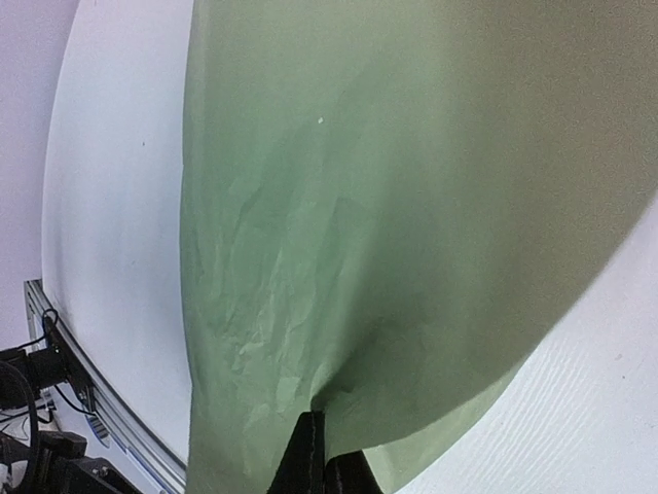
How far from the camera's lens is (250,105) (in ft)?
0.717

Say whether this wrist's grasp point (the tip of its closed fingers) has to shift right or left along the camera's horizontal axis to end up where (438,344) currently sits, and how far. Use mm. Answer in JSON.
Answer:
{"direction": "right", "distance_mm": 60}

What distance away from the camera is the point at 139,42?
29.0cm

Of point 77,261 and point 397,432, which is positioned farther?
point 77,261

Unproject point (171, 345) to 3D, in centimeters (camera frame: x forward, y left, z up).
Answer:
(30.5, 14.1, -9.2)

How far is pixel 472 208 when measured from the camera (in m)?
0.161

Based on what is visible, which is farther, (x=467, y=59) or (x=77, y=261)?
(x=77, y=261)

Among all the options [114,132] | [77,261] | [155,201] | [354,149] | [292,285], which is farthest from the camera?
[77,261]

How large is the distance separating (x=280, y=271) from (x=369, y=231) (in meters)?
0.065

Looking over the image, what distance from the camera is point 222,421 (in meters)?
0.274

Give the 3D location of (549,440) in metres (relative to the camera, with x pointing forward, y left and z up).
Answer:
(0.149, -0.127, -0.108)

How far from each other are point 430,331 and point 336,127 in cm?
12.4

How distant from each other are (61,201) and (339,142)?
46.3cm

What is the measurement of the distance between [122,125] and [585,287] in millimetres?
402

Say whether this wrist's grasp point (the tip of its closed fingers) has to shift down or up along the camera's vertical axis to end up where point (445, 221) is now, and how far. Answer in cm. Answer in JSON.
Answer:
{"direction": "up", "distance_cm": 6.4}

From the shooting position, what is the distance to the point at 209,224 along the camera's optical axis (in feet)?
0.825

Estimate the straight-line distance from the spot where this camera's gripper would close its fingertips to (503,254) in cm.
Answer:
11.5

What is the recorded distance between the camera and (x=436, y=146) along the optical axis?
0.544ft

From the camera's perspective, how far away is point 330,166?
0.197 m

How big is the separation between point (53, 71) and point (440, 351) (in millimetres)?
670

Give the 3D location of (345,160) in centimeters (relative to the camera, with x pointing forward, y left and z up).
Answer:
(19.2, -1.4, 4.8)

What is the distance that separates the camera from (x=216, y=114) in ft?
0.770

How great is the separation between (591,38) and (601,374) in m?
0.167

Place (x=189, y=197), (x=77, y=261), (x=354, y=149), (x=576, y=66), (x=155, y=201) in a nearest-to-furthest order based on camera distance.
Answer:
(x=576, y=66) → (x=354, y=149) → (x=189, y=197) → (x=155, y=201) → (x=77, y=261)

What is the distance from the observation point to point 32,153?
1.479 feet

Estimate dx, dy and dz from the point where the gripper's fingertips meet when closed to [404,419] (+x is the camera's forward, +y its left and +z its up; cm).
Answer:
(9.4, -4.7, -5.0)

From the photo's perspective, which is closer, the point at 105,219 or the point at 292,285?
the point at 292,285
